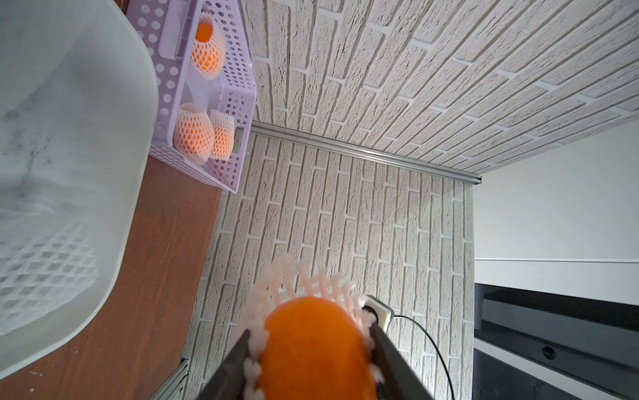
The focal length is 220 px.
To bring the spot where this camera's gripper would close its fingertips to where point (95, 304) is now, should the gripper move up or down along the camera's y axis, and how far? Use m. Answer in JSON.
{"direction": "down", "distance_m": 0.032}

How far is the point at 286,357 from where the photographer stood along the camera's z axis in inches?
2.97

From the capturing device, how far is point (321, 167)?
0.81 m

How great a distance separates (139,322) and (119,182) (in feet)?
0.92

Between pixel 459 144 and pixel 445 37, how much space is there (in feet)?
1.25

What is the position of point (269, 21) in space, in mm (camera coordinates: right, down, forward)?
(-91, -343, 446)

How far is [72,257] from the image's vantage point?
202 millimetres

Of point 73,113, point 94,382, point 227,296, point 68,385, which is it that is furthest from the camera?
point 227,296

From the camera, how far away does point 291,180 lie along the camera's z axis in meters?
0.79

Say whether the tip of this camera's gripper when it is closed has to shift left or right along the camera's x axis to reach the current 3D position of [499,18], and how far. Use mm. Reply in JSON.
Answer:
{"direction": "right", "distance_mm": 302}

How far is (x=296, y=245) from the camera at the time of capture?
750 millimetres

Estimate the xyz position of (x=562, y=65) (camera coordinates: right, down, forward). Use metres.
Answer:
(0.460, -0.245, 0.416)

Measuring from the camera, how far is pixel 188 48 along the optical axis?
244 mm

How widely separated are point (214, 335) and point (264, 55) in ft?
2.41

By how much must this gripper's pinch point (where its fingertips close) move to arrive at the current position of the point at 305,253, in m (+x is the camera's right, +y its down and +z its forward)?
(-0.030, 0.096, 0.654)

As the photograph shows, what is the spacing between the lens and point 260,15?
0.43 metres

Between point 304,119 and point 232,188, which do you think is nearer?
point 232,188

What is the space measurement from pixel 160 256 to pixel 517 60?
74.7cm

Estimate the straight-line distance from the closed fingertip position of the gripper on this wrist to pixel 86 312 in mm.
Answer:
224

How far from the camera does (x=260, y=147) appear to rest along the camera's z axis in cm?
79.2

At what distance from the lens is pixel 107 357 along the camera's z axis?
318mm

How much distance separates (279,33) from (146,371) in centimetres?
68.1

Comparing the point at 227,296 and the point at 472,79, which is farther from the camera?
the point at 227,296

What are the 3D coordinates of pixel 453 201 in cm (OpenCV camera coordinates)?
(53.1, -1.6, 85.8)

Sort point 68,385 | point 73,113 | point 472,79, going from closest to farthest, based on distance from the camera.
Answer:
point 73,113
point 68,385
point 472,79

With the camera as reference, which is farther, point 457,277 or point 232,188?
point 457,277

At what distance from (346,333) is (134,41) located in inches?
10.51
